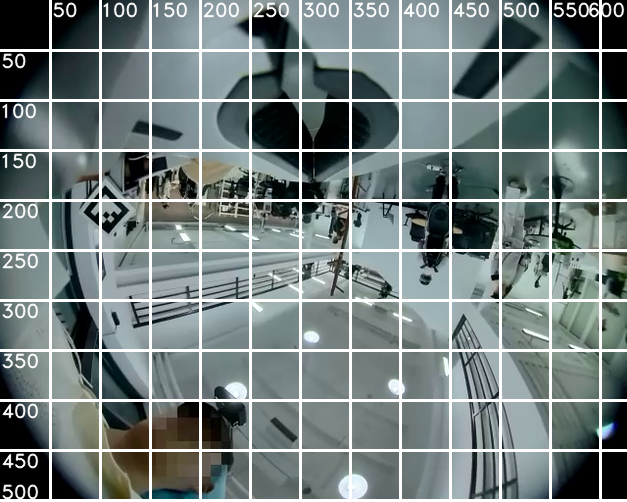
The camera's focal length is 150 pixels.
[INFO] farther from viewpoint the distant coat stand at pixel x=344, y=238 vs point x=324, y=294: Point x=324, y=294
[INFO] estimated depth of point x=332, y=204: 10.2 ft
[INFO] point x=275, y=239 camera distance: 21.2 ft
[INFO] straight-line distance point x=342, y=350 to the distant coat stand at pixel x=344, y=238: 20.8 ft
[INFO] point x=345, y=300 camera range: 30.5 ft
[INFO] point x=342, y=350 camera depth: 18.6 ft
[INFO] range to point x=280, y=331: 19.8 ft
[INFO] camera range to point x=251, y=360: 14.5 ft
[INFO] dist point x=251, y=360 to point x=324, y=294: 19.9 ft
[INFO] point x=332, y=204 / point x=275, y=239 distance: 13.0 ft
